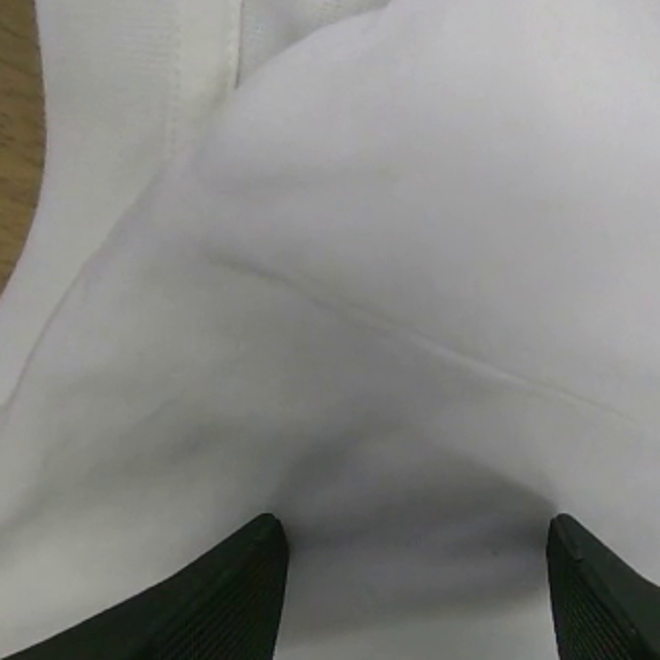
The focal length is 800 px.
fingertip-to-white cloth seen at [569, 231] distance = 6.1 cm
